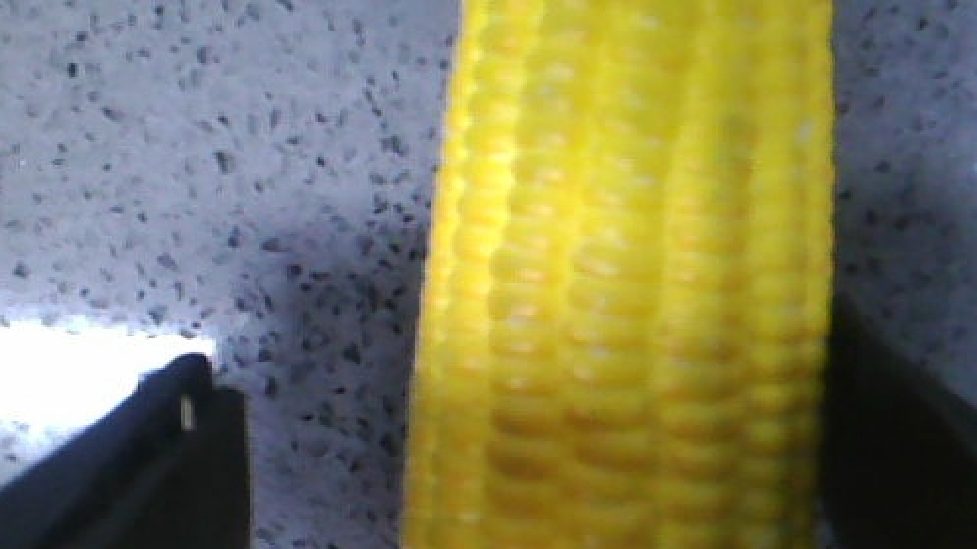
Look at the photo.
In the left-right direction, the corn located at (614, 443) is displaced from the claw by 0.008 metres right.
